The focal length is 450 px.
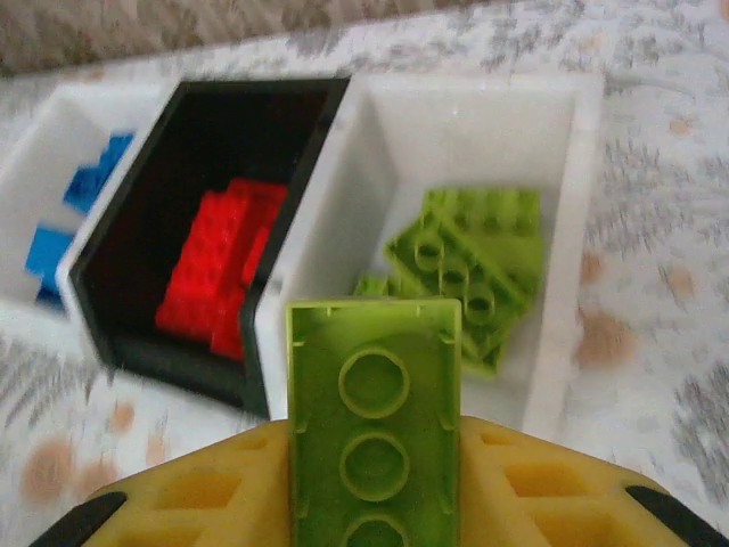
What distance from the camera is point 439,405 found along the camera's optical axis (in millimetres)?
82

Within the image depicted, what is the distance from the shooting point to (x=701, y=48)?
0.891ft

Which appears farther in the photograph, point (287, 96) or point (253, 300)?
point (287, 96)

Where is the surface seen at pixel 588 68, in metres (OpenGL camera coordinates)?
(0.145, 0.134, -0.289)

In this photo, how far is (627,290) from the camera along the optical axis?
0.224 m

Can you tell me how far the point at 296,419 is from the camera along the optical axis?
8.2 centimetres

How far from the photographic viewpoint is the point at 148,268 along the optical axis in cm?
26.7

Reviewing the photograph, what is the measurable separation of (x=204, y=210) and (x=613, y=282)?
232mm

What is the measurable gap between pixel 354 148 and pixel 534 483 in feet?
0.605

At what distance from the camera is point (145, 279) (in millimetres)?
265

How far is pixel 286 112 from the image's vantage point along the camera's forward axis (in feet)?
0.863

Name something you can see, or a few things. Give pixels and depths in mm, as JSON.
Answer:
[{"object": "green bin", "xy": [586, 205], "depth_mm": 167}, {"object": "lime green lego", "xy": [374, 422], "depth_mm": 82}]

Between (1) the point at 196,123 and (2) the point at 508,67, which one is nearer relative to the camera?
(1) the point at 196,123

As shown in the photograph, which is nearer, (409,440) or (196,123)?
(409,440)

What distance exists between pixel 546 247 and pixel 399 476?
0.181 metres

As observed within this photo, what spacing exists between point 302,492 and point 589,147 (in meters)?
0.166

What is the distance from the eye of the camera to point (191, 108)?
27.8 cm

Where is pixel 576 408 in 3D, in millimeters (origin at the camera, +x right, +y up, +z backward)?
(99, -64, -208)
